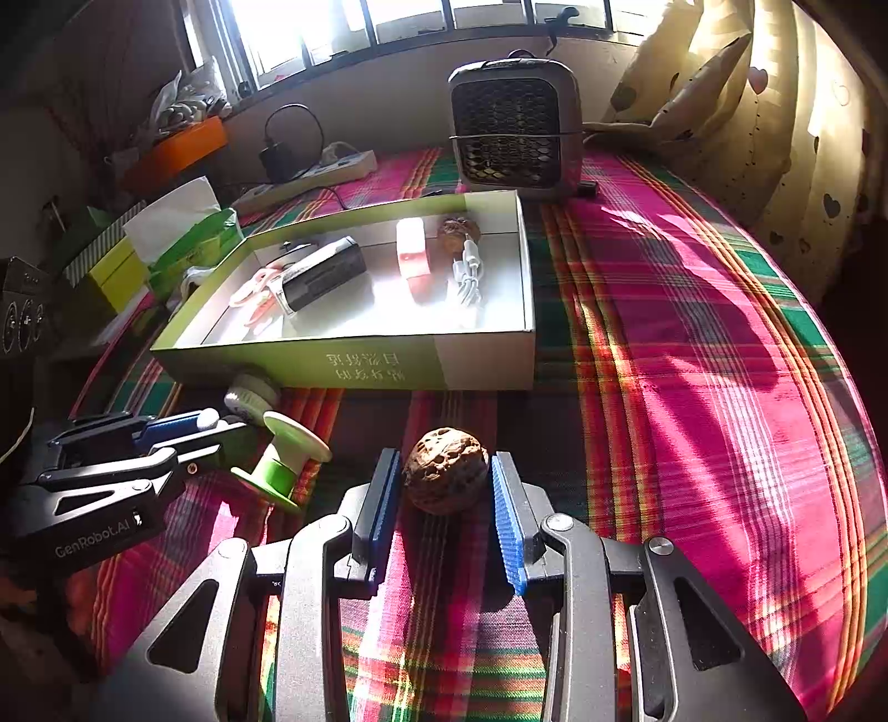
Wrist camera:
The walnut has a width of 28 mm.
Judging by eye, the walnut is 107 mm from the camera.
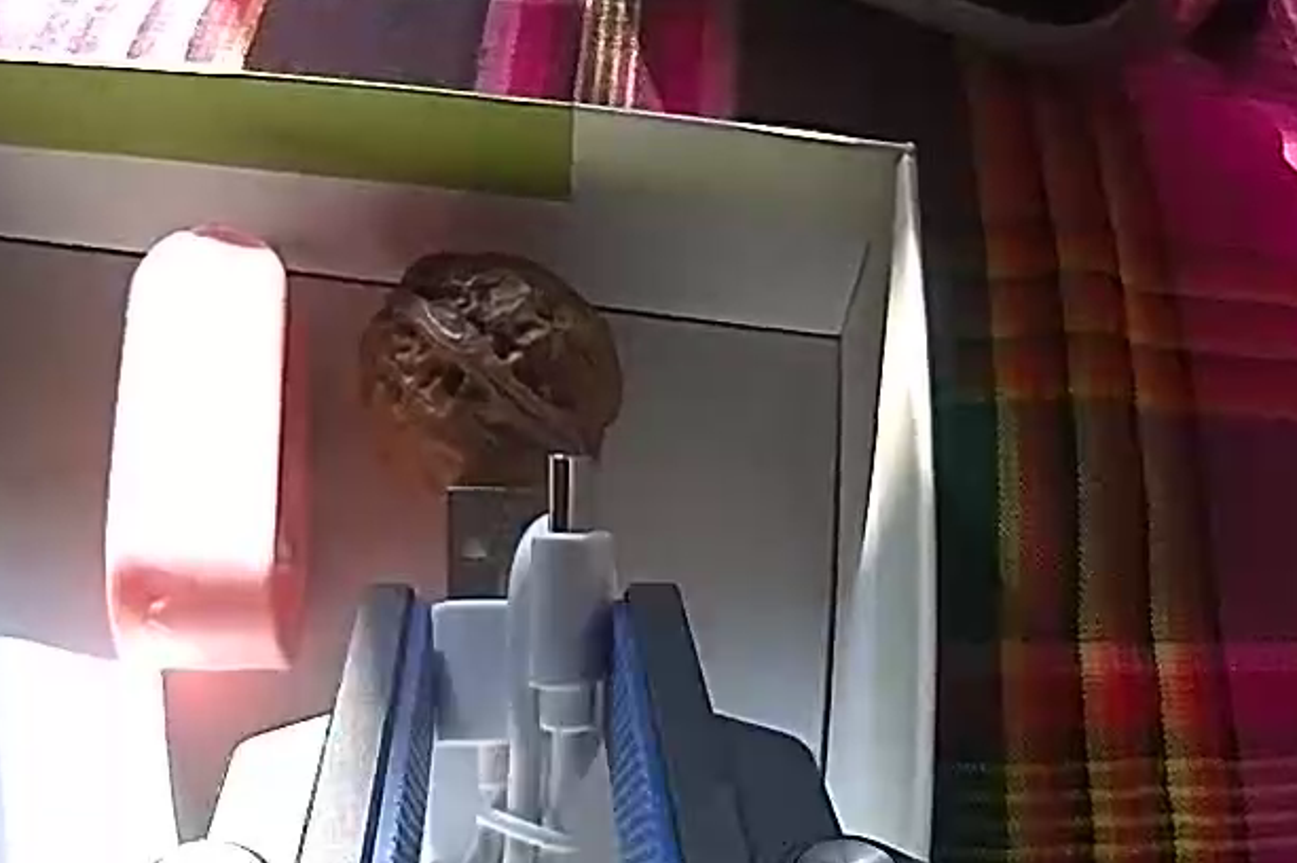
Judging by eye, the walnut is 138 mm from the camera.
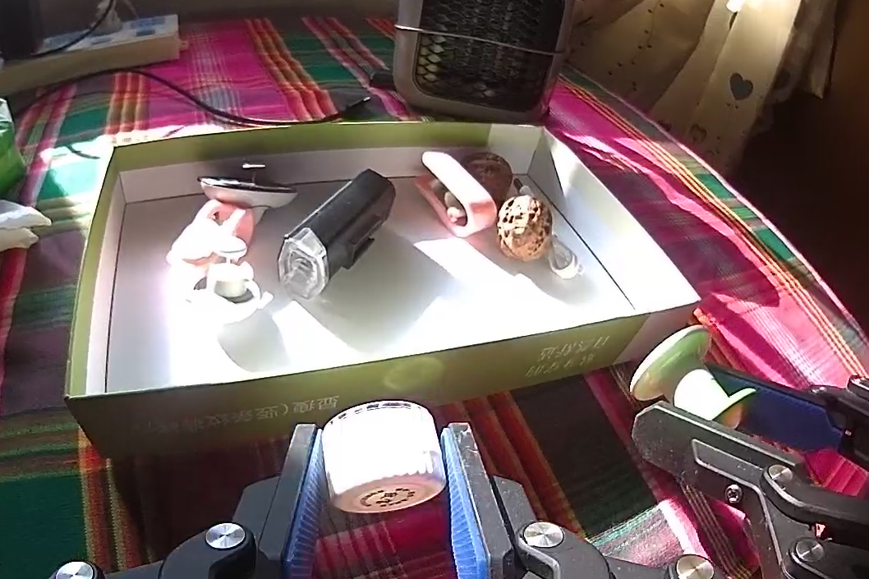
Judging by eye, the small white round jar is 105 mm from the camera.
